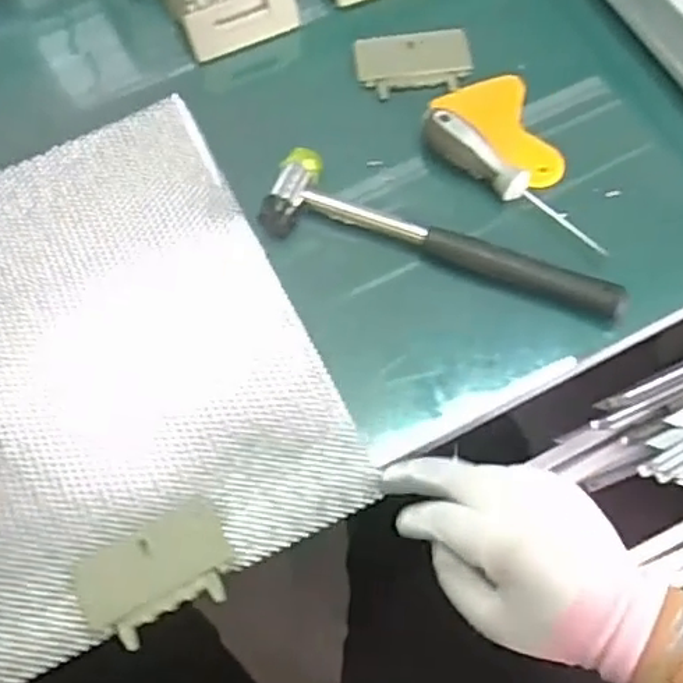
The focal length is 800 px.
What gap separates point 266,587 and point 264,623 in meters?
0.119

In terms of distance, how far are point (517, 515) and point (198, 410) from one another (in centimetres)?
20.0

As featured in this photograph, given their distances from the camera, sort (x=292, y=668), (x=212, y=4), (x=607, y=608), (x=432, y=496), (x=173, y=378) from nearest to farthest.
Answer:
(x=607, y=608) < (x=432, y=496) < (x=173, y=378) < (x=212, y=4) < (x=292, y=668)

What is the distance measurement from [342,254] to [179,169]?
137 millimetres

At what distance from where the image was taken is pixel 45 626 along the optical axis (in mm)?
450

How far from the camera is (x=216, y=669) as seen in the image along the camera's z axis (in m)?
0.751

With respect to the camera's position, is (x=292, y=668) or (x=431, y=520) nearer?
(x=431, y=520)

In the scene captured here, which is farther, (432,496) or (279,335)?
(279,335)

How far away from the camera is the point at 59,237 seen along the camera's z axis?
0.556m

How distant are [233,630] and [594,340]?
760 millimetres

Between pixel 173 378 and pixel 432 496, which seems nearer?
pixel 432 496

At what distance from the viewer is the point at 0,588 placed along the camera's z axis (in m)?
0.459

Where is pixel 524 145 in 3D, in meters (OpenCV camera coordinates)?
(0.131, -0.140, 0.565)

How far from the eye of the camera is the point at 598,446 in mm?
641

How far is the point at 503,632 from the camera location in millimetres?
430

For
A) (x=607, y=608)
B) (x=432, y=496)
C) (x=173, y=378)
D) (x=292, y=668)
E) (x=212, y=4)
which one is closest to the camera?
(x=607, y=608)

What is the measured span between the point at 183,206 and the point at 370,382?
18.3 centimetres

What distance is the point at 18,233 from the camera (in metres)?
0.556

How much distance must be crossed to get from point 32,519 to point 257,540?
0.131 metres

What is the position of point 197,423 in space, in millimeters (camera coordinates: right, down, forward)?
(-88, 50, 492)

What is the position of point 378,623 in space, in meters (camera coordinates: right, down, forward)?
(0.030, 0.226, 0.647)

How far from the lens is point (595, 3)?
636mm

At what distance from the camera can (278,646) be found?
1.067 m
